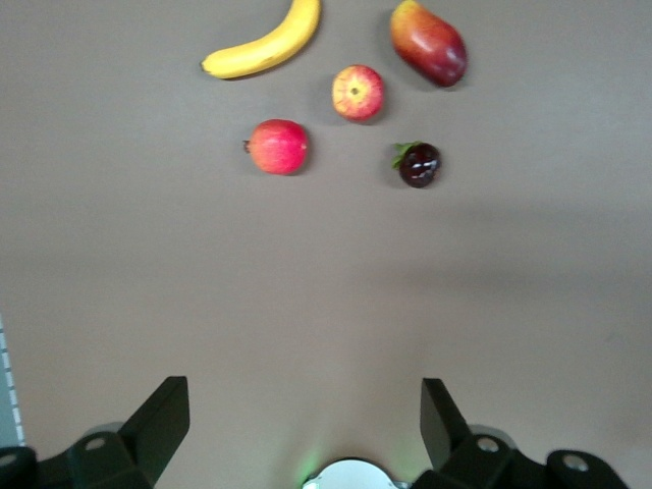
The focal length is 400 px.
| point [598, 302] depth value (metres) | 0.597 |
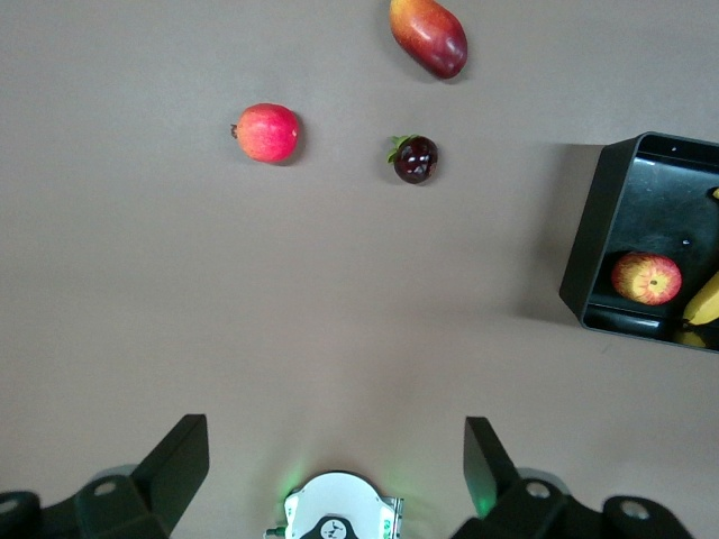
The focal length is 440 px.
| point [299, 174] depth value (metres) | 0.618 |
